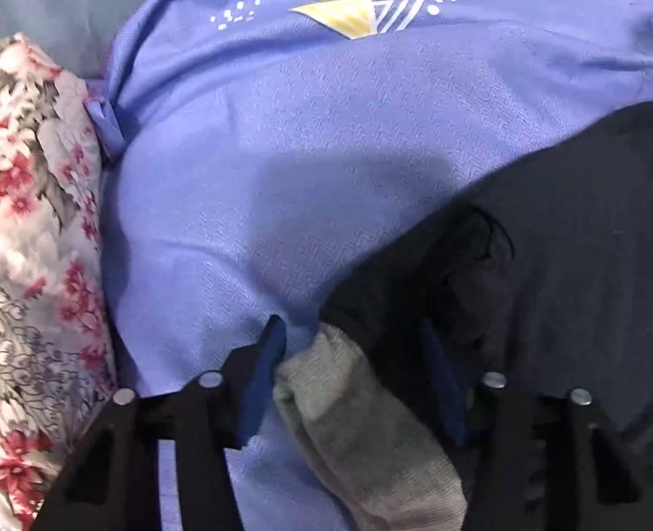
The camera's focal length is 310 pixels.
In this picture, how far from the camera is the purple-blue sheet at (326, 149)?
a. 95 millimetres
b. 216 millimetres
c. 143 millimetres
c.
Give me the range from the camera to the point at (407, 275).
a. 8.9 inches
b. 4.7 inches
b.
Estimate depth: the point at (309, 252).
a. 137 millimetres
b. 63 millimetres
a.
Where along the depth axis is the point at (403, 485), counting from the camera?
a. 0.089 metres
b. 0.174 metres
a.
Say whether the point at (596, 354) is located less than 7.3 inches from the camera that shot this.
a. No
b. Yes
b.
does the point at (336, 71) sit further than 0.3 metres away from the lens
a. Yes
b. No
b.
